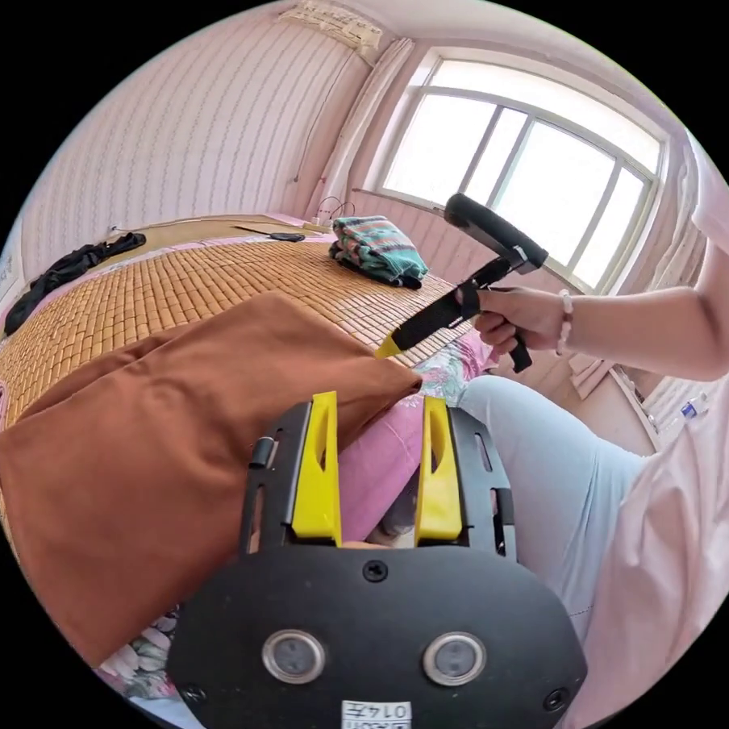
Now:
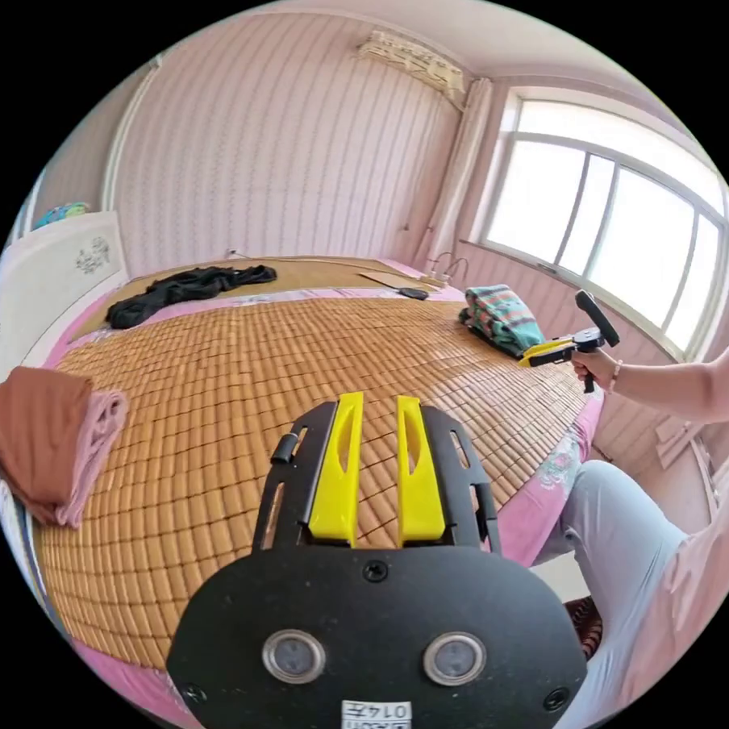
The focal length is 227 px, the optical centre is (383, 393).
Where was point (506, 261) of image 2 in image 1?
[401, 206]
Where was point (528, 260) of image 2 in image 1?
[424, 205]
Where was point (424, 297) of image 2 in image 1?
[298, 240]
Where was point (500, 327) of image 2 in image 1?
[367, 252]
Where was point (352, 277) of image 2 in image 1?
[225, 229]
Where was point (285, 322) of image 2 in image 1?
[132, 279]
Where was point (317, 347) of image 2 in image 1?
[151, 294]
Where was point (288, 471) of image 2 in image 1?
on the gripper
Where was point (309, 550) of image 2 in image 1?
on the gripper
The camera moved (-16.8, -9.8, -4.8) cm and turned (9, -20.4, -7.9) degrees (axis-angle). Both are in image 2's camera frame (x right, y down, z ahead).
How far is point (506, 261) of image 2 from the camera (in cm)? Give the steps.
Same point in image 1: (401, 206)
Lens distortion: too large to triangulate
Depth ~ 154.9 cm
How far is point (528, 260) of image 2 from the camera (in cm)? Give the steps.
Same point in image 1: (424, 205)
Lens distortion: too large to triangulate
Depth ~ 148.0 cm
